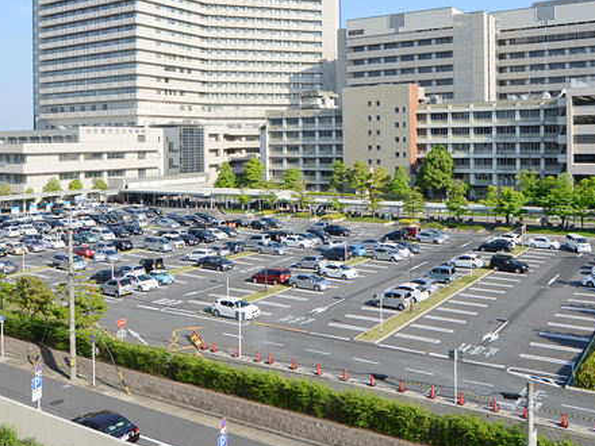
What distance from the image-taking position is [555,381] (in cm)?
3122

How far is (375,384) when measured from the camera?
31780 mm

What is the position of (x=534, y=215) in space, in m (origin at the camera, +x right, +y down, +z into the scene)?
(26.44, -0.86, 74.55)

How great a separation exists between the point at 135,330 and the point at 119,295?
972cm

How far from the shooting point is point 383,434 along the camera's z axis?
24962 millimetres

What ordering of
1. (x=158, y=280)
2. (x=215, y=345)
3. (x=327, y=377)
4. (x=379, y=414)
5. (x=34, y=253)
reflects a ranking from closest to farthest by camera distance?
1. (x=379, y=414)
2. (x=327, y=377)
3. (x=215, y=345)
4. (x=158, y=280)
5. (x=34, y=253)

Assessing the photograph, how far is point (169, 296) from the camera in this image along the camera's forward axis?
173 feet

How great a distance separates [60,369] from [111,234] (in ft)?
144

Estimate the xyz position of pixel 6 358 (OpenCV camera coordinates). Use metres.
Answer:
(-15.70, 7.51, 40.59)

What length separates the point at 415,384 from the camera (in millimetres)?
31737

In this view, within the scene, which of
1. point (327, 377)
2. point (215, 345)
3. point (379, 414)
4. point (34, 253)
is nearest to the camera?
point (379, 414)

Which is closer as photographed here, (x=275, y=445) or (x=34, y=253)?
(x=275, y=445)

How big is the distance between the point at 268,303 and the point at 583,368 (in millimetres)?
24244

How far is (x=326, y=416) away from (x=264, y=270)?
29.2 meters

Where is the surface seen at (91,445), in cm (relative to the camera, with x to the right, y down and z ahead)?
(-700, 771, 2503)

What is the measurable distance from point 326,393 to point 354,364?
8.46m

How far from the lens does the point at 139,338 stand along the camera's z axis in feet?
138

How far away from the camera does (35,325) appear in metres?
40.6

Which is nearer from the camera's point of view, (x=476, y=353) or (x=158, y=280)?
(x=476, y=353)

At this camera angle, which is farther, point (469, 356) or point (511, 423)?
point (469, 356)

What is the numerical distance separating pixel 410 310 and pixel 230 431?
19535 millimetres

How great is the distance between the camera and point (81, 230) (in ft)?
272

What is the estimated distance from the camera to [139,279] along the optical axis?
180ft
